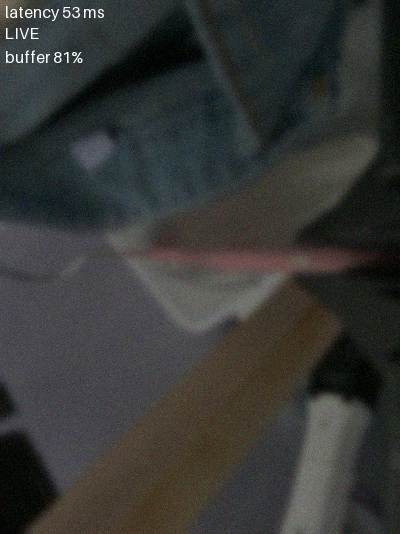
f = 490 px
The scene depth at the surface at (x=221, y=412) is 0.148 m.
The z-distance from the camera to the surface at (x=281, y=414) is 0.919 m.
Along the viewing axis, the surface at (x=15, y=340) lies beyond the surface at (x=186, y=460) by 0.579 m.
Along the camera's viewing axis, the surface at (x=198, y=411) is 0.152 m out.
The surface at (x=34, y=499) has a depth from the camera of 0.217 m.
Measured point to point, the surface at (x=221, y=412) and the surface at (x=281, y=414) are 0.820 m apart.
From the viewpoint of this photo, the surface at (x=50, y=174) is 0.233 m away.
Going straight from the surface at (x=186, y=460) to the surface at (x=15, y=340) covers 0.636 m.
